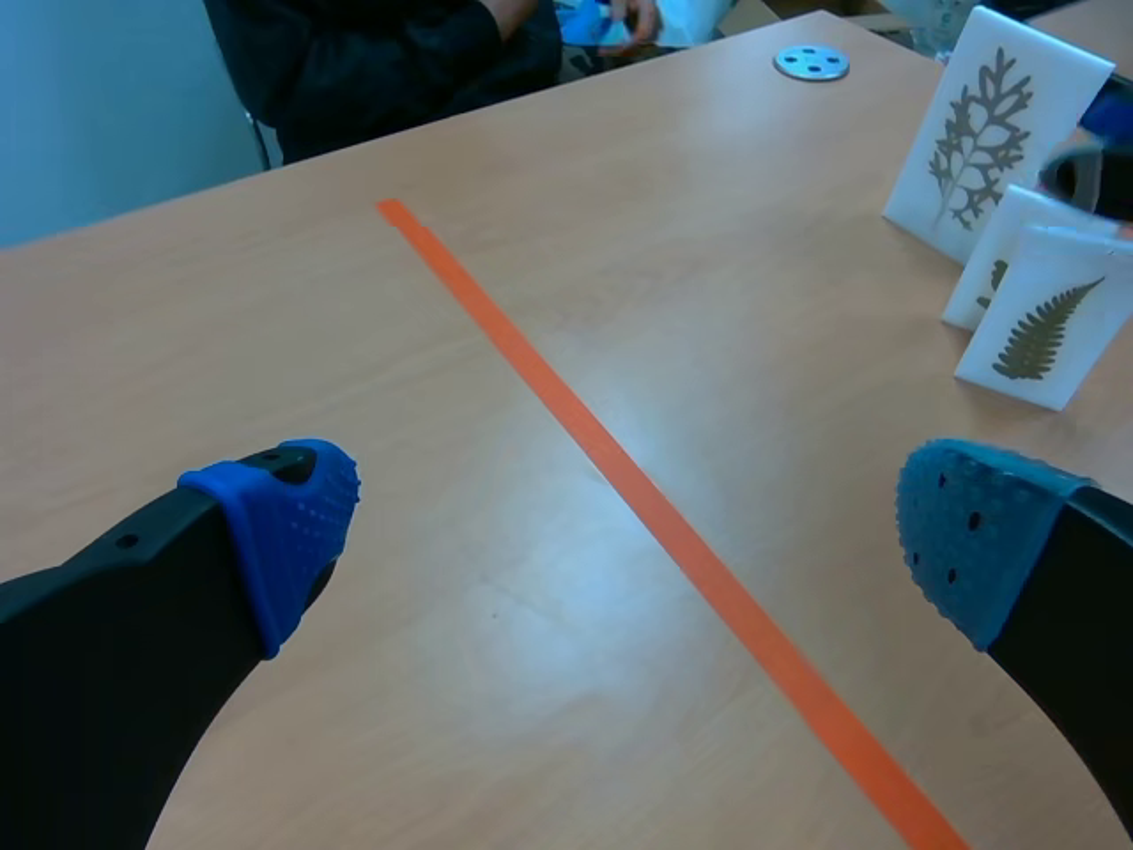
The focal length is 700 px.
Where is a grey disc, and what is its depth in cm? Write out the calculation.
Location: (813, 66)
Endpoints: (774, 63), (848, 63)
Size in the image = 848 − 774 = 74 px
Real size ≈ 7.1 cm
Depth = focal length × real size ÷ size in the image = 700 × 7.1 ÷ 74 = 67.2 cm
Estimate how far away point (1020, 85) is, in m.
0.427
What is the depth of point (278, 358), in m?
0.433
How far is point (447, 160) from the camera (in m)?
0.560
